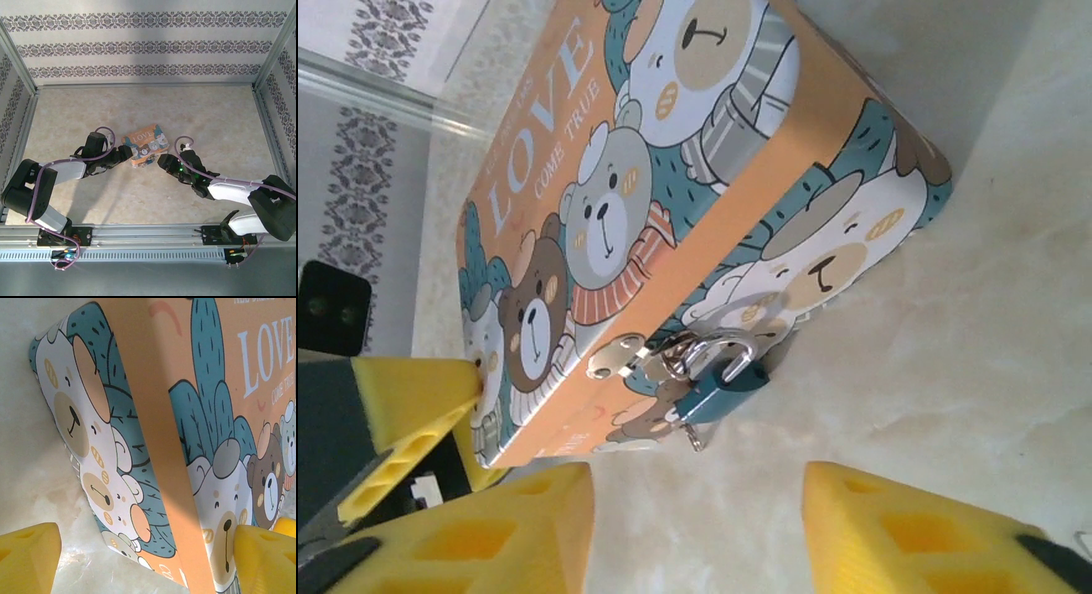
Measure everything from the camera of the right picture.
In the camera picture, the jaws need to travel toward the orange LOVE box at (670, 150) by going up.
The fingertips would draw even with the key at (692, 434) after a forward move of 9 cm.
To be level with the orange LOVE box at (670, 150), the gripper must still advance 4 cm.
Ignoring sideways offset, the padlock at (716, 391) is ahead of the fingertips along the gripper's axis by 6 cm.
